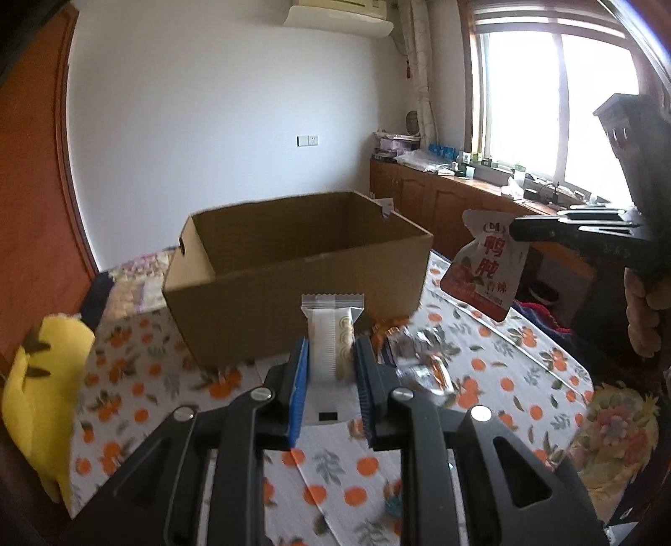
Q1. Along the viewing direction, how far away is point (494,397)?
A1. Point (494,397) lies at roughly 9.0 inches from the camera.

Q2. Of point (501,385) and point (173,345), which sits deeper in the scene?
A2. Of point (501,385) and point (173,345), the one with the larger depth is point (173,345).

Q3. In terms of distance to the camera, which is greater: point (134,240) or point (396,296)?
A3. Of the pair point (134,240) and point (396,296), the one farther out is point (134,240).

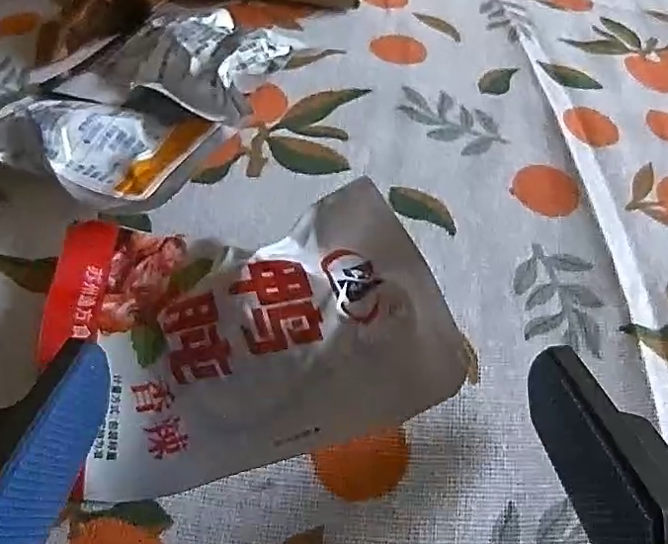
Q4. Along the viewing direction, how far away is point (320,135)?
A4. Point (320,135) lies at roughly 7.0 inches from the camera.

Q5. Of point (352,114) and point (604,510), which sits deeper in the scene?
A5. Of point (352,114) and point (604,510), the one with the larger depth is point (352,114).

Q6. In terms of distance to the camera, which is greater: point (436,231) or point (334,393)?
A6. Of the pair point (436,231) and point (334,393), the one farther out is point (436,231).

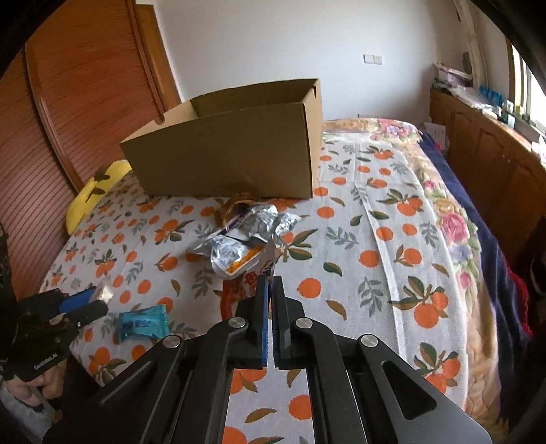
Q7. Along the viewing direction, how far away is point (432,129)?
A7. Point (432,129) lies at roughly 48.7 inches from the camera.

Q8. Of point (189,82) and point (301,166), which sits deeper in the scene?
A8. Of point (189,82) and point (301,166), the one with the larger depth is point (189,82).

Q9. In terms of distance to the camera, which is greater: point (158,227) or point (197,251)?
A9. Of the pair point (158,227) and point (197,251), the one farther out is point (158,227).

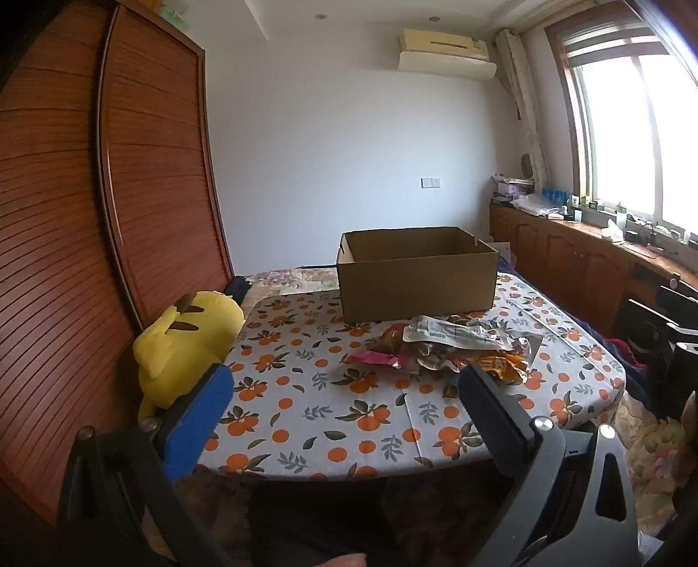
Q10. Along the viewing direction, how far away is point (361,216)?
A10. Point (361,216) lies at roughly 87.0 inches from the camera.

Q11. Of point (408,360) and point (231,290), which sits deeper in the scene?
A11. Of point (408,360) and point (231,290), the one with the larger depth is point (231,290).

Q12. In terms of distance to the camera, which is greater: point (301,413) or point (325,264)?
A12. Of the pair point (301,413) and point (325,264), the one farther out is point (325,264).

